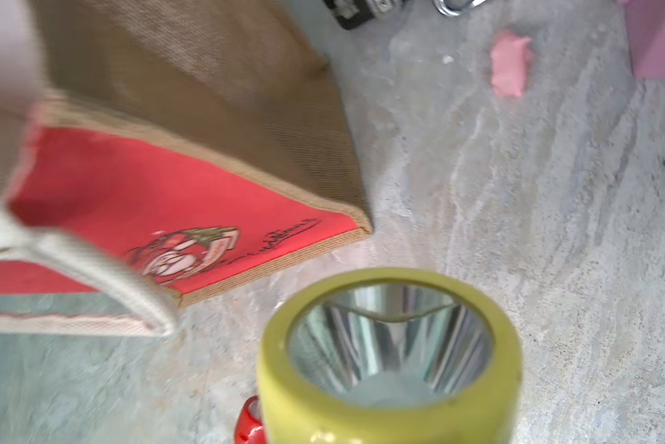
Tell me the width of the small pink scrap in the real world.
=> 1.2 inches
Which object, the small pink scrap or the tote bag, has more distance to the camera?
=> the small pink scrap
